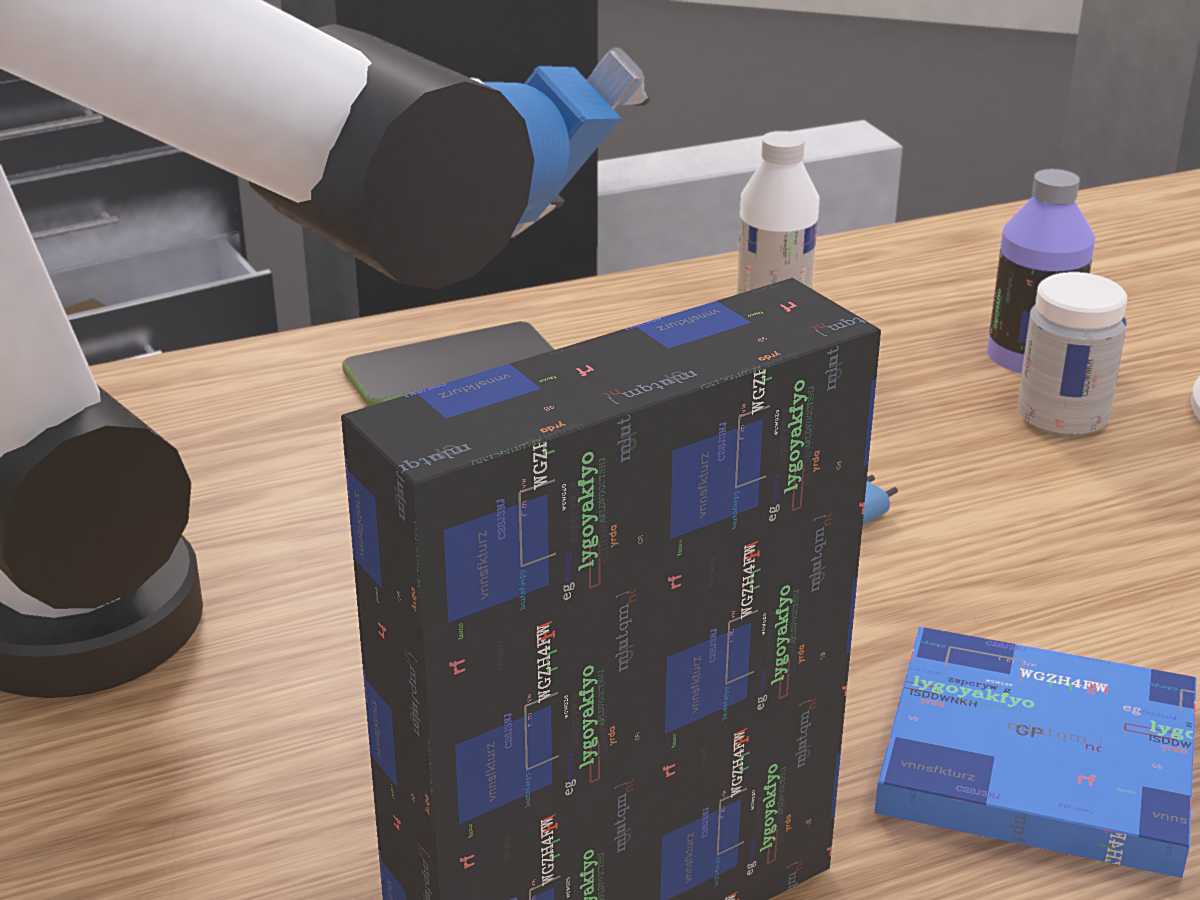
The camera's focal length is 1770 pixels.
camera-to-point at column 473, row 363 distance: 1.244 m.
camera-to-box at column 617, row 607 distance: 0.673 m.
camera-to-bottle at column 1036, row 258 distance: 1.204 m.
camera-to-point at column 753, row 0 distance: 4.431 m.
